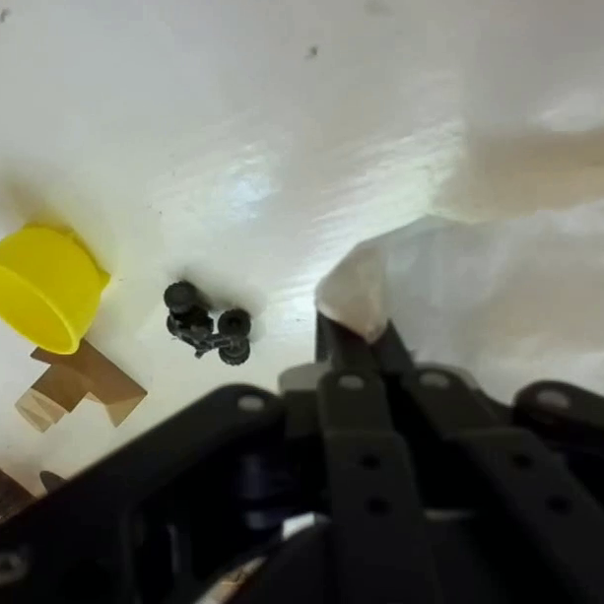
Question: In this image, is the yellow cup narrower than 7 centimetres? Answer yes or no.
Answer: yes

